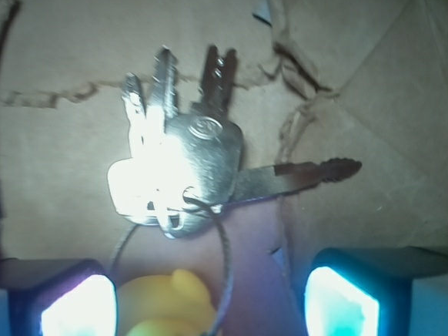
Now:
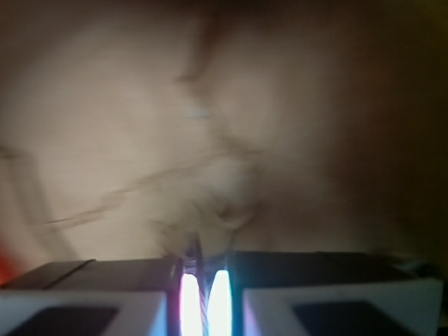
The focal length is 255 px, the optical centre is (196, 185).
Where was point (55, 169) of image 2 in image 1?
[43, 9]
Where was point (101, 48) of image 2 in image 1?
out of view
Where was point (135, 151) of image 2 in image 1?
[163, 15]
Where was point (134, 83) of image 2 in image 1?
out of view
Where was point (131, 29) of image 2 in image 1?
out of view
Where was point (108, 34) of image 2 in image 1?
out of view
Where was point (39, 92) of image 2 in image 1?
out of view
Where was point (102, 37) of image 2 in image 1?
out of view
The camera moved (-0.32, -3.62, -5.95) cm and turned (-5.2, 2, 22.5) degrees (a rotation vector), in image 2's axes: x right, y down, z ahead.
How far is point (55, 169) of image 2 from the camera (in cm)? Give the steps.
Same point in image 1: (43, 9)
Lens distortion: too large to triangulate
Estimated depth ≈ 13.8 cm
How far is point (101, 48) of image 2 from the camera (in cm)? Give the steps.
Same point in image 1: out of view, so can't triangulate
Estimated depth ≈ 12.5 cm
